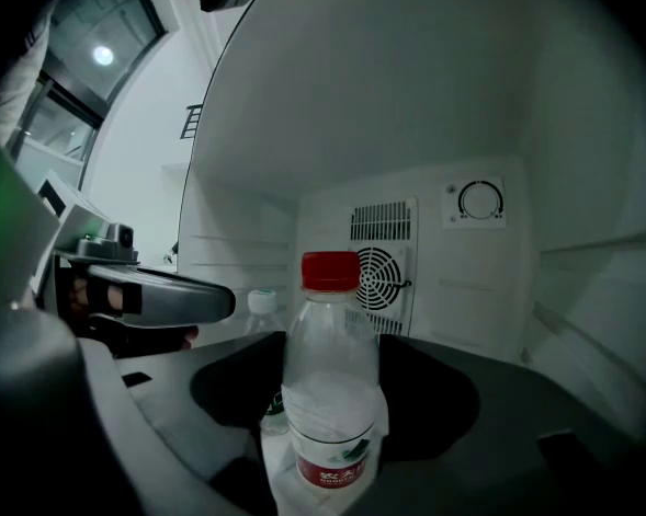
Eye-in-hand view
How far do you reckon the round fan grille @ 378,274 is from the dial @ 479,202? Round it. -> A string stretched from the round fan grille @ 378,274 to the dial @ 479,202 would measure 0.13m.
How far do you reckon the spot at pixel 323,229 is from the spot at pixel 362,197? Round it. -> A string stretched from the spot at pixel 323,229 to the spot at pixel 362,197 would measure 0.09m.
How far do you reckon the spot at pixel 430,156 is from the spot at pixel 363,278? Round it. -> A string stretched from the spot at pixel 430,156 to the spot at pixel 363,278 would measure 0.16m.
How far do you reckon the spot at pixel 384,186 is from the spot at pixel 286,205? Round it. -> A string stretched from the spot at pixel 384,186 to the spot at pixel 286,205 would measure 0.18m.
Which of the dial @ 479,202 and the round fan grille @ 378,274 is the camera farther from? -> Out of the dial @ 479,202 and the round fan grille @ 378,274, the one further from the camera is the round fan grille.
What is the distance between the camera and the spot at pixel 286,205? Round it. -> The spot at pixel 286,205 lies at roughly 0.30m from the camera.
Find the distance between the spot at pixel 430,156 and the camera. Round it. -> The spot at pixel 430,156 appears at a camera distance of 0.14m.
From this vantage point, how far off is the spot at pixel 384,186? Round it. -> The spot at pixel 384,186 lies at roughly 0.20m from the camera.
